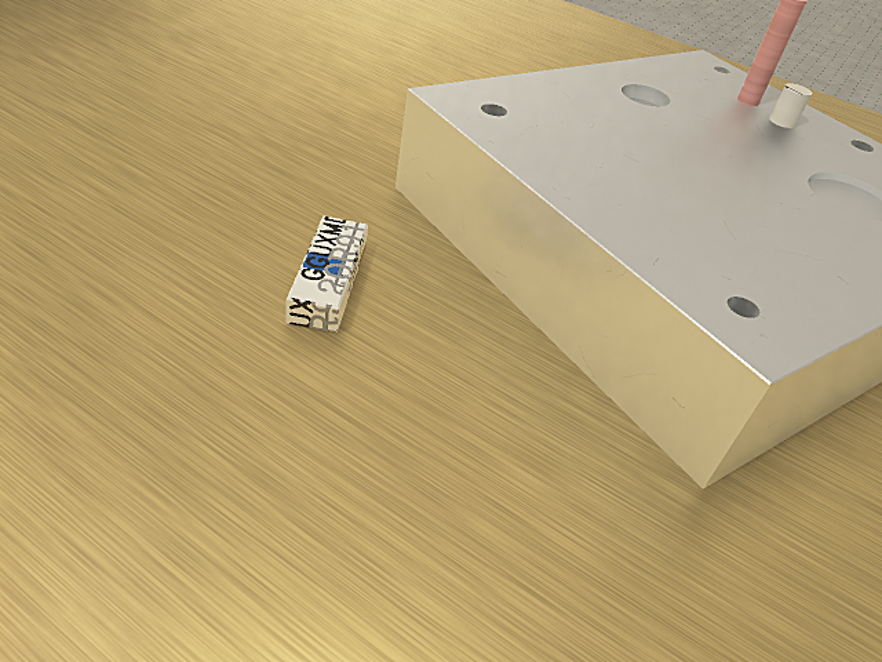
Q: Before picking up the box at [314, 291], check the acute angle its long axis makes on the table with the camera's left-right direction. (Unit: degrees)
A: 84 deg.
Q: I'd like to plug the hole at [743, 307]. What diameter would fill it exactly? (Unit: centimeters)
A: 1.1 cm.
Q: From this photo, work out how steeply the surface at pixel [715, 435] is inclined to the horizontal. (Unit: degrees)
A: 90 deg.
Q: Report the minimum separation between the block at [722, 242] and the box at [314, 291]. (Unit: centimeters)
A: 4.0 cm.
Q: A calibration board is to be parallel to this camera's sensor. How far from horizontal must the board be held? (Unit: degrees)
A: 49 deg.
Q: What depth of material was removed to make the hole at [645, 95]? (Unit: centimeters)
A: 0.7 cm.
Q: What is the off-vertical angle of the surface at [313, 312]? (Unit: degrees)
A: 1 deg.
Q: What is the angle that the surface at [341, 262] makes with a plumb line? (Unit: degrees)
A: 90 deg.
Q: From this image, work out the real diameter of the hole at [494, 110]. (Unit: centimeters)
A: 1.2 cm.
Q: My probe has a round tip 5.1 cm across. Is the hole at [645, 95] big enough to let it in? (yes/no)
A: No.
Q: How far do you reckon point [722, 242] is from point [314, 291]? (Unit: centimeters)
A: 15.7 cm.
